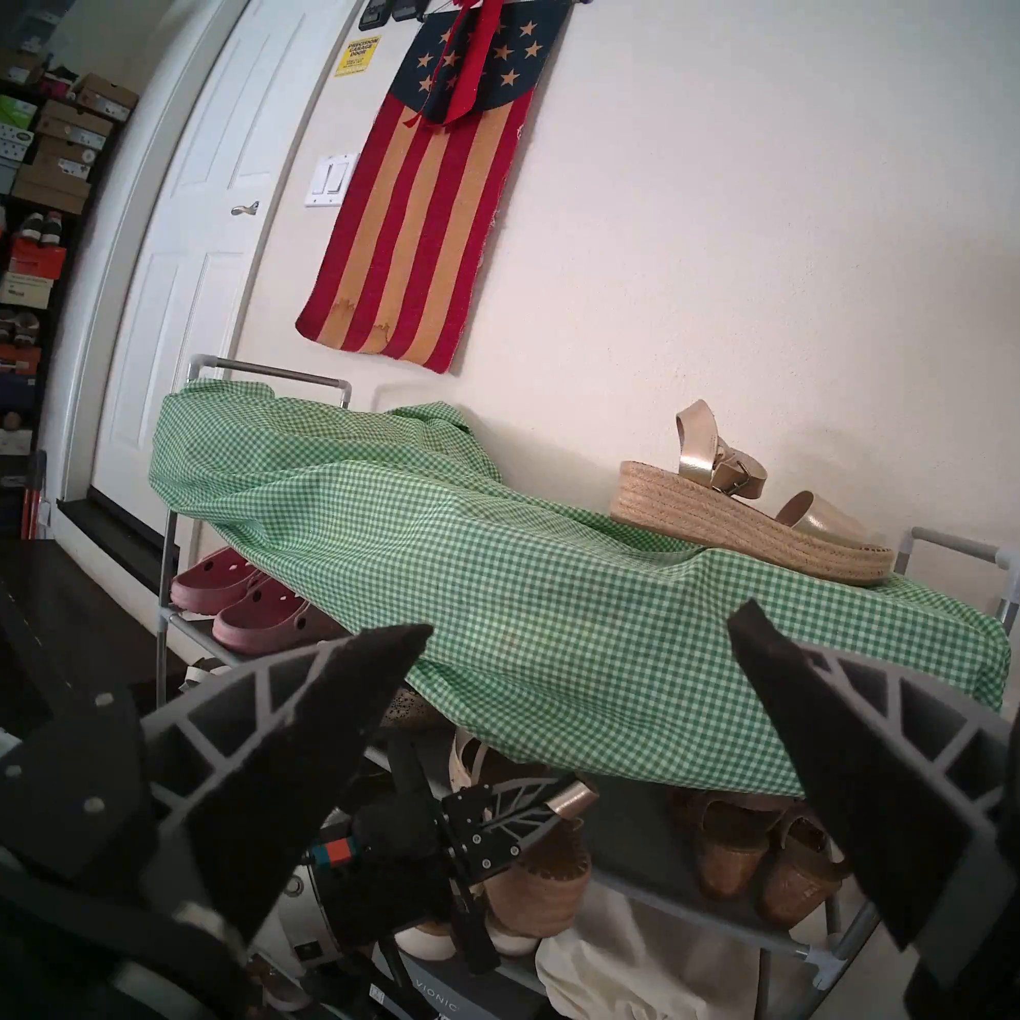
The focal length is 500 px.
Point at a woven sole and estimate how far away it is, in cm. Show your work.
Location: (658, 501)
Edges: (617, 488), (892, 565)
Apparent size = √((892 - 617)² + (565 - 488)²) = 286 px
Actual size ≈ 24.7 cm
Distance = focal length · actual size / apparent size = 500 · 24.7 / 286 = 43.2 cm
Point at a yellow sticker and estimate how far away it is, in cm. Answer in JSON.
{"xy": [357, 54], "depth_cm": 90.8}
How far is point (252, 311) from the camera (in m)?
0.97
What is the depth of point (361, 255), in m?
0.86
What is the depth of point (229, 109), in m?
1.19
